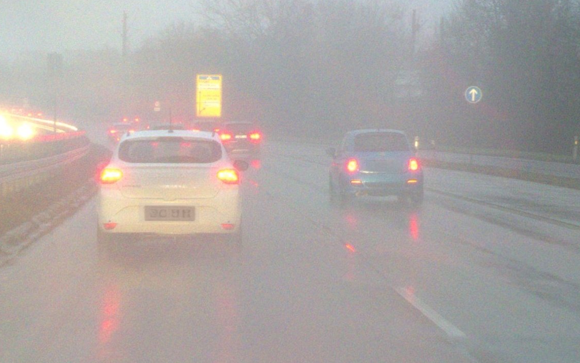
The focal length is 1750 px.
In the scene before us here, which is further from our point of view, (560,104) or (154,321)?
(560,104)

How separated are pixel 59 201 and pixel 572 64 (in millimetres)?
45382

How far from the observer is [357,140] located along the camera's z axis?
33.0 m

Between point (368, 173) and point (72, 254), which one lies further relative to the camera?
point (368, 173)

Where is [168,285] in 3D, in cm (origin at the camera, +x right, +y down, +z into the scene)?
(-135, 114, 1944)

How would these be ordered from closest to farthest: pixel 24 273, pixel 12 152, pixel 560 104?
pixel 24 273 → pixel 12 152 → pixel 560 104

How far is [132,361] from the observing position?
63.7ft

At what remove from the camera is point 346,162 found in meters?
32.9

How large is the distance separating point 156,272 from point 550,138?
44961 mm

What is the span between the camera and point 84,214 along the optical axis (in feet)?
63.7

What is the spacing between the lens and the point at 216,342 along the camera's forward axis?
19.4 m

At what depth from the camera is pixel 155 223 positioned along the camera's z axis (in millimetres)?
19419

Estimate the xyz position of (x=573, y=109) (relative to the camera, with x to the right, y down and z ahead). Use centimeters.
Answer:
(1015, -255, 6291)

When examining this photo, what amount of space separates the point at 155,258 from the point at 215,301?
2.71ft

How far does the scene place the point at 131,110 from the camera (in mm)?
19517

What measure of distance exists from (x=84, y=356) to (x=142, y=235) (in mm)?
1464

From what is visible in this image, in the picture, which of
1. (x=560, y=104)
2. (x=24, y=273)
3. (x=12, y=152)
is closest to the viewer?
(x=24, y=273)

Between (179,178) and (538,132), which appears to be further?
(538,132)

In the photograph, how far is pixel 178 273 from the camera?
1944 centimetres

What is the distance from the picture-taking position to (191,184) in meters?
19.5

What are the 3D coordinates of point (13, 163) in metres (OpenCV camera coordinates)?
(-5.15, -0.34, 32.52)

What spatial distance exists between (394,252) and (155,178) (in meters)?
14.0

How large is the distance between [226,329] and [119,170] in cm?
213
